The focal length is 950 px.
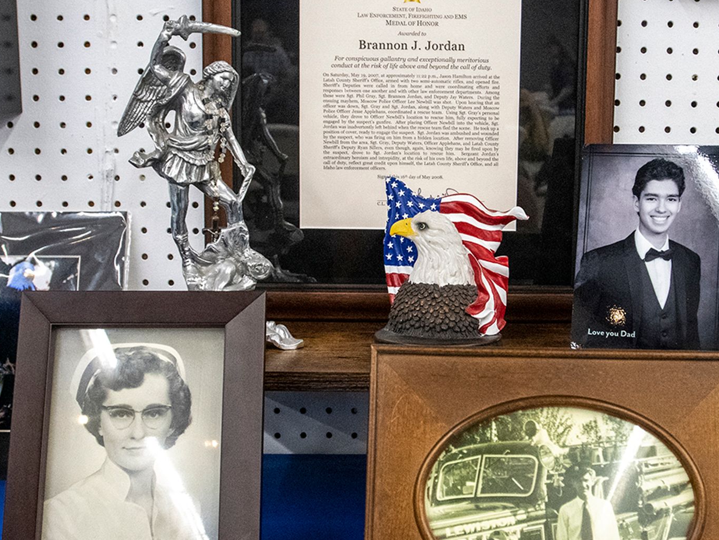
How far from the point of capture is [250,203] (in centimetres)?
127

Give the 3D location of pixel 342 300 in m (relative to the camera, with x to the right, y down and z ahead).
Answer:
(-0.02, 0.04, 1.27)

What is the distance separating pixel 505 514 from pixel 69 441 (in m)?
0.43

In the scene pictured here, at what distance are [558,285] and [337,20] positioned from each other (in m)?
0.46

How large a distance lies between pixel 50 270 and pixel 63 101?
23 cm

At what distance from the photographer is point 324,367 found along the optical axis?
3.49 feet

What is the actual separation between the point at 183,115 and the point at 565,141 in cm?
49

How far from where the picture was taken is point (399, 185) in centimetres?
111

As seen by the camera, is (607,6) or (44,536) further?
(607,6)

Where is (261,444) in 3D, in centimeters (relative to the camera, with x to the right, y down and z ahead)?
(-9, 17, 93)

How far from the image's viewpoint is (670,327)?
1.09 metres

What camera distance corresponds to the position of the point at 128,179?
1333 millimetres

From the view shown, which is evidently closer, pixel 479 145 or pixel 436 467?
pixel 436 467

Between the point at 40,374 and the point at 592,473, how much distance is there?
0.55 meters

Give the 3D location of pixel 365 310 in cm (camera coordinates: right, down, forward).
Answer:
(1, 5, 128)

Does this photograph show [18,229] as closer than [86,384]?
No

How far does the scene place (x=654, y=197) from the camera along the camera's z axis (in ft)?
3.57

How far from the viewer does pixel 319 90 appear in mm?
1250

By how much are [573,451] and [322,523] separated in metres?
0.39

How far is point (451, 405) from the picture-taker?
2.94 feet

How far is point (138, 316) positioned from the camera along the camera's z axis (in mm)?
979
